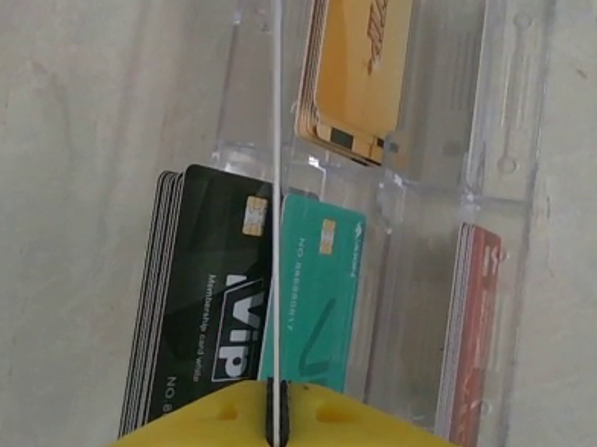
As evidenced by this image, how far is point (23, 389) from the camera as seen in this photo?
28.7 centimetres

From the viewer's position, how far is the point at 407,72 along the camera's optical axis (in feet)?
0.840

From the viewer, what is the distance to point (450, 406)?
0.644 feet

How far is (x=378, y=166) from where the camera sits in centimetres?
20.2

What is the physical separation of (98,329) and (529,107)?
0.709ft

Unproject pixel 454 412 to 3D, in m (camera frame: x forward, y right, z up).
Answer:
(0.201, 0.051, -0.062)

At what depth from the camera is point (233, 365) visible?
0.171 m

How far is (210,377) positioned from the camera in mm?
166

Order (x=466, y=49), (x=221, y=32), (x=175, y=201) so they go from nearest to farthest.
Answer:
1. (x=175, y=201)
2. (x=466, y=49)
3. (x=221, y=32)

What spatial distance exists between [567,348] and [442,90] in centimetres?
11.5

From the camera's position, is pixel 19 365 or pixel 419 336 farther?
pixel 19 365

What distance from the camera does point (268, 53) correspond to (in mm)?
273

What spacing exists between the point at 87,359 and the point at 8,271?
0.203 ft

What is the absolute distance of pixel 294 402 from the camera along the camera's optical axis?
0.083 metres

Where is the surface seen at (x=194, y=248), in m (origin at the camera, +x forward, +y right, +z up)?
(0.159, -0.028, -0.007)

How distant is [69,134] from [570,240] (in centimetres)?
23.3

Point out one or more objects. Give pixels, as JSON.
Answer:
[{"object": "clear box", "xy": [526, 131]}]

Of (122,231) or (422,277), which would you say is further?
(122,231)
